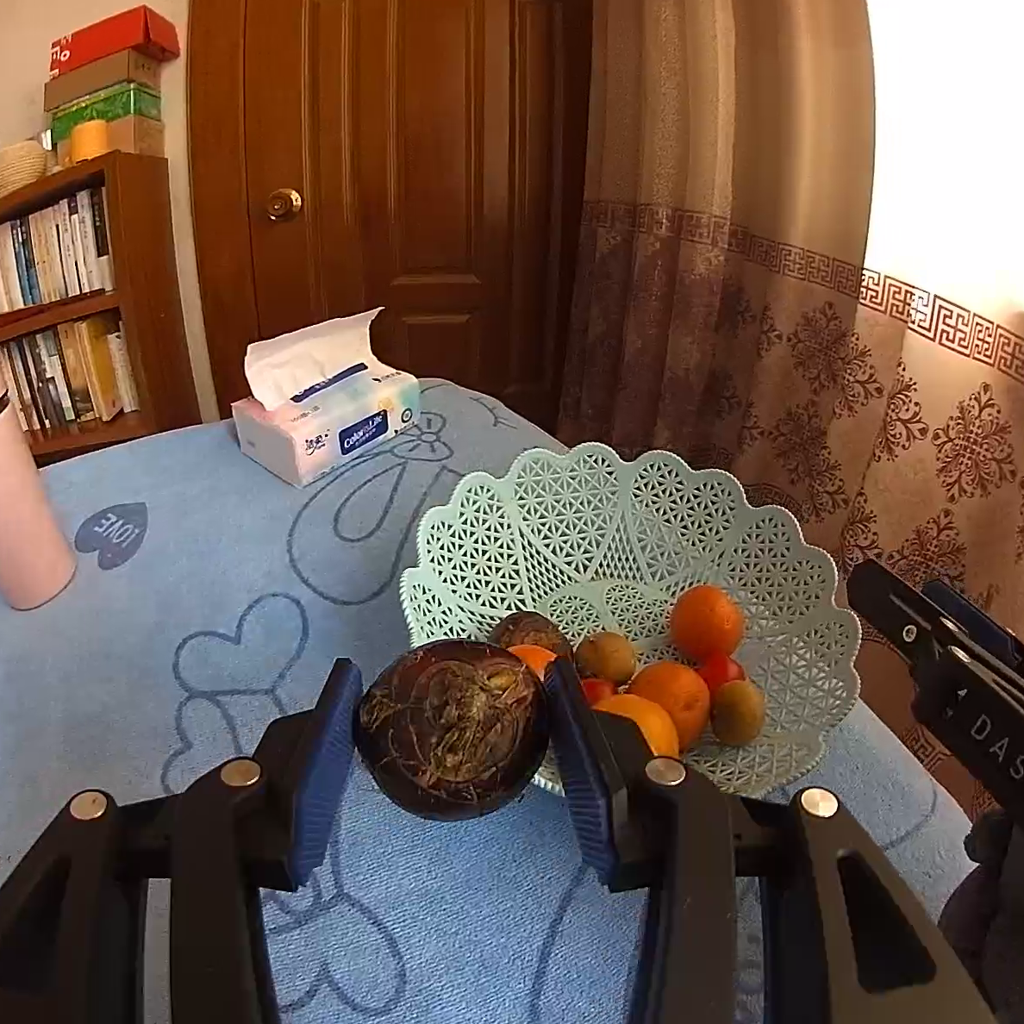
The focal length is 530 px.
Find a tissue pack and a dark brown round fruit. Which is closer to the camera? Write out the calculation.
Tissue pack: at (329, 420), depth ~ 36.7 cm
Dark brown round fruit: at (454, 739), depth ~ 9.8 cm
Compare the depths: 9.8 < 36.7
Closer: dark brown round fruit
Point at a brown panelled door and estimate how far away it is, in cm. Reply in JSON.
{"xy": [407, 183], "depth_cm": 90.5}
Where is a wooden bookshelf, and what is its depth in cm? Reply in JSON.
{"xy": [28, 312], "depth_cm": 73.9}
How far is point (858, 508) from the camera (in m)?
0.483
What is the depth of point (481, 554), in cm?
27.8
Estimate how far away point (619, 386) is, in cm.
82.9
